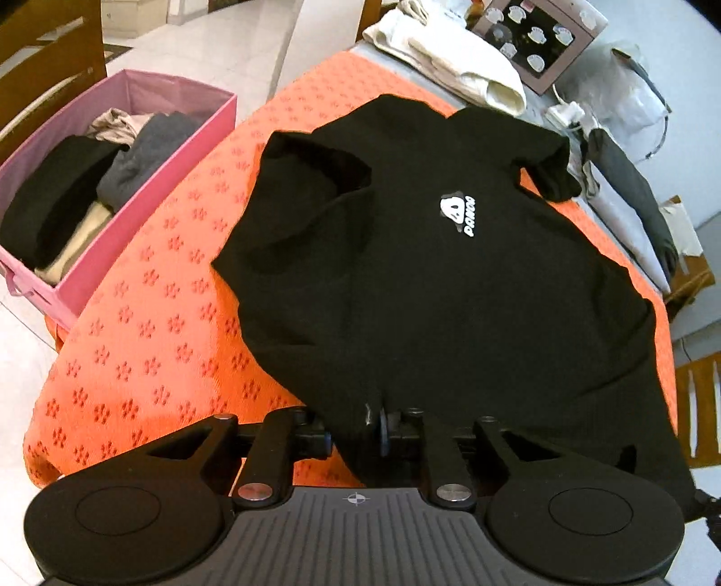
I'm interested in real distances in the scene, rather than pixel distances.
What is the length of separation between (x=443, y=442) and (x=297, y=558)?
0.050 metres

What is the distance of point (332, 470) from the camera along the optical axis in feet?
0.590

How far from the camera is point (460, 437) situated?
0.297ft

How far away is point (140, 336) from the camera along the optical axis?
0.552 feet

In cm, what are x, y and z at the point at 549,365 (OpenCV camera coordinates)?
(17.9, 5.0, 27.0)

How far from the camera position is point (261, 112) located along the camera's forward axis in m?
0.273

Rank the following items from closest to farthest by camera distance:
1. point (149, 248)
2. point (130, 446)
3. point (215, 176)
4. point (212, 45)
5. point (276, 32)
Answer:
point (130, 446) → point (149, 248) → point (215, 176) → point (212, 45) → point (276, 32)

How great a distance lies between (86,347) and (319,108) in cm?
30.1

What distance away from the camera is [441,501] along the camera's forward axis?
2.25 inches

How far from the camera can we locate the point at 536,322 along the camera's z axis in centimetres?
28.4

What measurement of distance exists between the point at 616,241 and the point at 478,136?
37.2 centimetres

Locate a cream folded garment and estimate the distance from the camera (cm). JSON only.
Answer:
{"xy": [450, 59], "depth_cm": 39.3}

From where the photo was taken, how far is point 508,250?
1.000ft

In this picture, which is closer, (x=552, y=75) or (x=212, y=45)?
(x=552, y=75)

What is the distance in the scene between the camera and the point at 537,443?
0.079 meters

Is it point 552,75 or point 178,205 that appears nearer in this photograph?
point 178,205

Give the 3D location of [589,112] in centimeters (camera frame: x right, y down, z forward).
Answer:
(62.4, -53.3, 61.8)

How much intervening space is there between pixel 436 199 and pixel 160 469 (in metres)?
0.295

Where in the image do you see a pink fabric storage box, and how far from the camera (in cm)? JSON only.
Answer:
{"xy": [149, 203], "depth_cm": 33.5}
